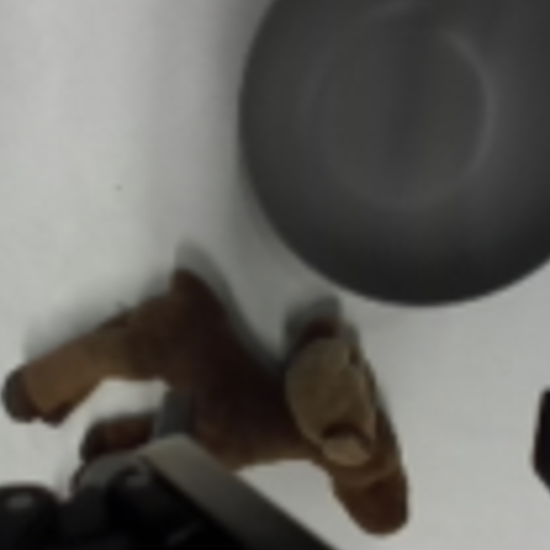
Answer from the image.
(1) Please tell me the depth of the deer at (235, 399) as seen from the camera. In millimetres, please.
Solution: In camera coordinates, the deer at (235, 399) has a depth of 341 millimetres.
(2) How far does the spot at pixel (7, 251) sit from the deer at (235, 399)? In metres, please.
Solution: A straight line from the deer at (235, 399) to the spot at pixel (7, 251) would be 0.157 metres long.
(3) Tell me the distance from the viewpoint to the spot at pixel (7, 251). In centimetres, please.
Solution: Seen from the camera, the spot at pixel (7, 251) lies at a depth of 36.3 centimetres.
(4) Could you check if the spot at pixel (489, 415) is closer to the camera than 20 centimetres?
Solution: Nope.
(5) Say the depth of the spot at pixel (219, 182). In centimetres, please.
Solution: Relative to the camera, the spot at pixel (219, 182) sits at a depth of 36.3 centimetres.
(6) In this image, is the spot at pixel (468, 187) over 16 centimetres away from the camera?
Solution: Yep.
